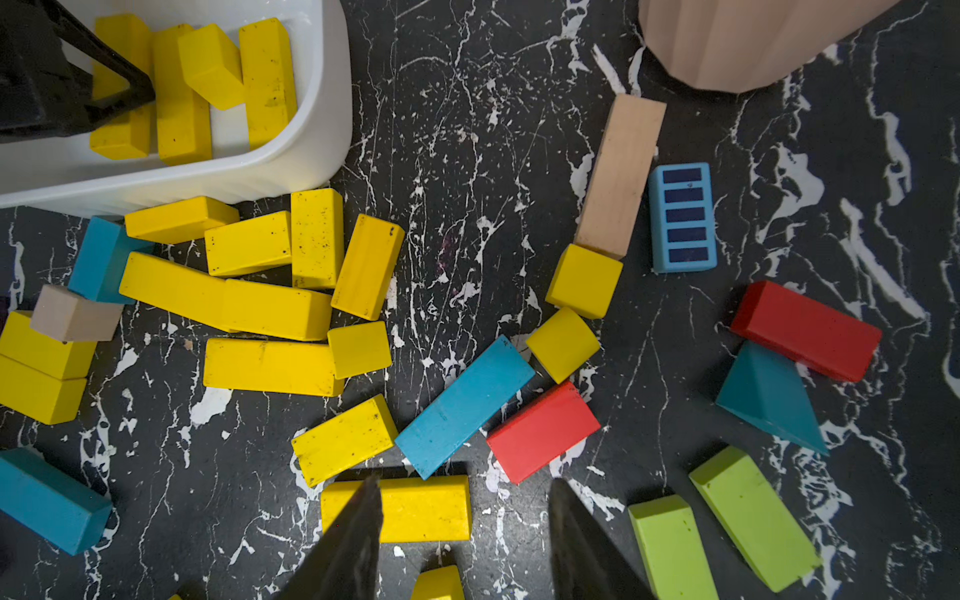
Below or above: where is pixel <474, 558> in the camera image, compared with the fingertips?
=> In the camera image, pixel <474, 558> is below the fingertips.
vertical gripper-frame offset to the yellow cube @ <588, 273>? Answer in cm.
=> Roughly 2.0 cm up.
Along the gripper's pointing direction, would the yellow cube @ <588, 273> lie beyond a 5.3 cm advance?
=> yes
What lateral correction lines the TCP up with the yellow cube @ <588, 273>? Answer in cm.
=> 6.5 cm to the right or so.
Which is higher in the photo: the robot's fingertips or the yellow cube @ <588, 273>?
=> The yellow cube @ <588, 273> is higher in the photo.
